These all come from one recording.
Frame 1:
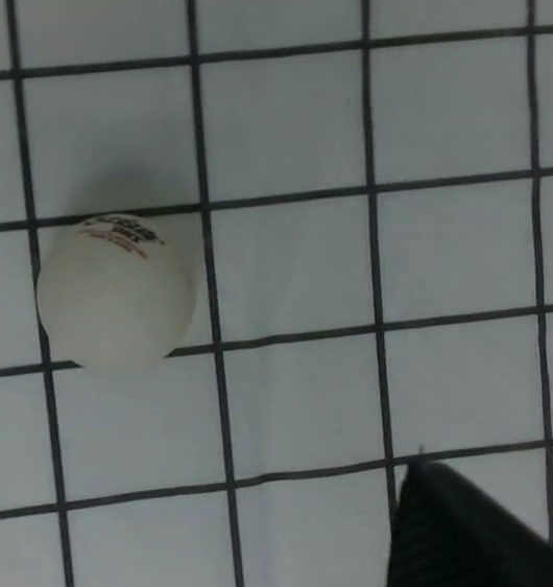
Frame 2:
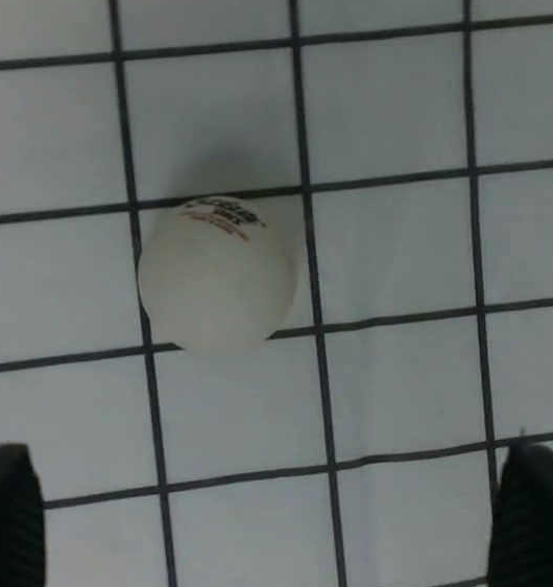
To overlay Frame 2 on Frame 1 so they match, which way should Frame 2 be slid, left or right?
left

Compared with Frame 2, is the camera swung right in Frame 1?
yes

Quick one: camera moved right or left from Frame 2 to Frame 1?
right

